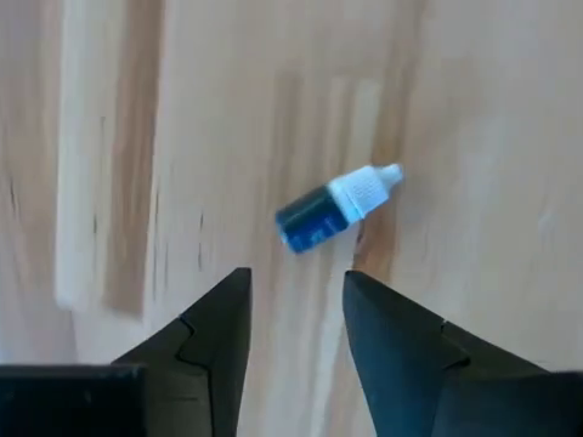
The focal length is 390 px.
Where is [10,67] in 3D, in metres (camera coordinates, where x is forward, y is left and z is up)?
(0.162, 0.121, 0.065)

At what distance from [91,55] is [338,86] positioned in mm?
102

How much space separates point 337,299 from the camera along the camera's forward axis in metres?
0.166

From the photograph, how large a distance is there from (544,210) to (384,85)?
0.252 feet

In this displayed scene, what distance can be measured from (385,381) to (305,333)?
0.094 metres

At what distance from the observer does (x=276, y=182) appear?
16.0 centimetres

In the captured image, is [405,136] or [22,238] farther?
[22,238]

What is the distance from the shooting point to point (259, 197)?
16.2 cm

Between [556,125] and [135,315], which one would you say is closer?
[556,125]

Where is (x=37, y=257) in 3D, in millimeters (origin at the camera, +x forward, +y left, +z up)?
(175, 119, -18)

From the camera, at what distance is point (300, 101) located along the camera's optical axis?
0.154 metres

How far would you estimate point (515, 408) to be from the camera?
0.044 meters

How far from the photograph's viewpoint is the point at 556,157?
149 millimetres

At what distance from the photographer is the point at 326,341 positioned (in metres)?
0.169

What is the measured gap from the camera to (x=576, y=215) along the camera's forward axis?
15.2cm

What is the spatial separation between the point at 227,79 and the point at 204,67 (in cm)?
1.1
